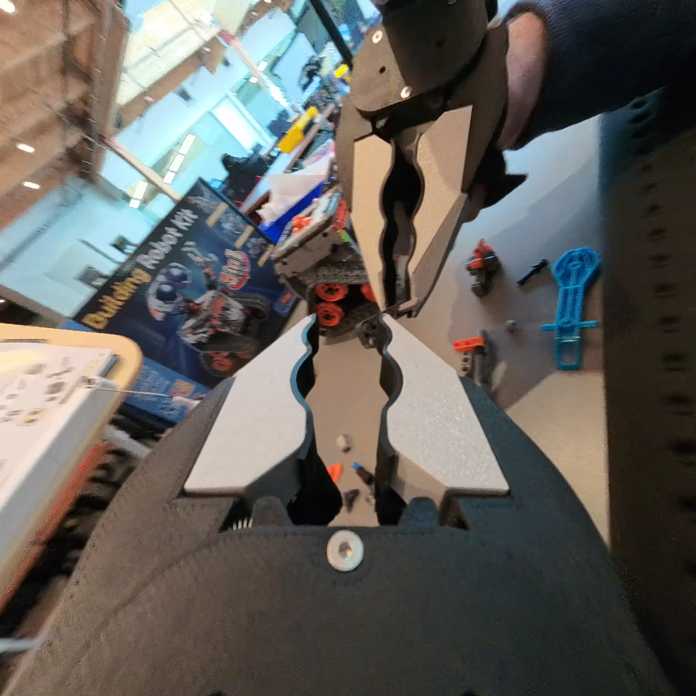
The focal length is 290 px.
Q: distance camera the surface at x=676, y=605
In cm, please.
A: ~10.2 cm.
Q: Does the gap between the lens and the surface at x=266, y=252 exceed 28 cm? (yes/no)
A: Yes.
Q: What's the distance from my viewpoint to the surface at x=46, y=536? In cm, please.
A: ~120.5 cm.
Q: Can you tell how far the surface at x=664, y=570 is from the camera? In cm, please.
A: ~10.8 cm.
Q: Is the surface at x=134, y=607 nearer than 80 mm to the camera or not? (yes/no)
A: Yes.
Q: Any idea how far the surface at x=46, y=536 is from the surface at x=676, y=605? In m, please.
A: ~1.880 m.
